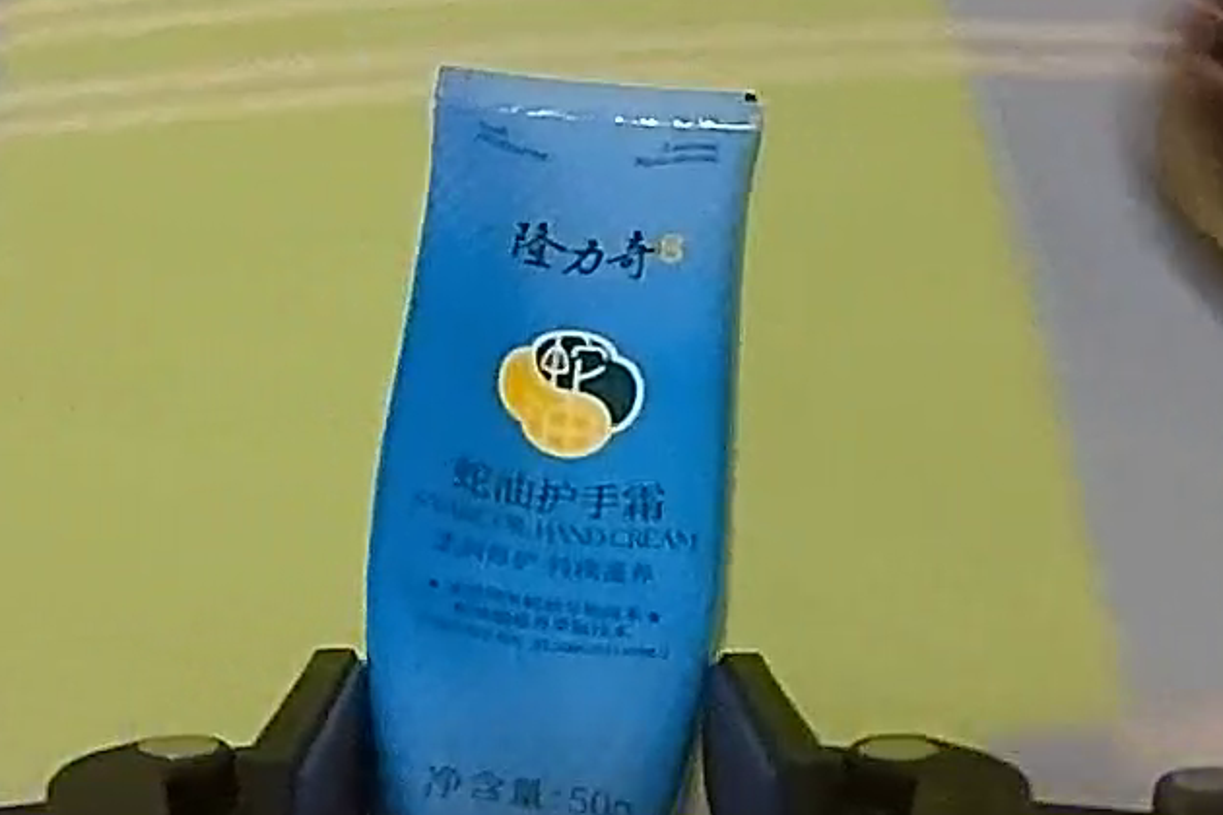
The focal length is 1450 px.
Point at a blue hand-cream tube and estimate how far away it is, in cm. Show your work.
Location: (546, 528)
Opposite edges: (367, 568), (721, 597)
Apparent size = √((721 - 367)² + (597 - 568)²) = 355 px
True size ≈ 3.9 cm
Depth = focal length × true size / apparent size = 1450 × 3.9 / 355 = 15.9 cm
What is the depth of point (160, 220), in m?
0.199
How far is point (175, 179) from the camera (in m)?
0.202
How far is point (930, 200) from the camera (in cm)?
20.2
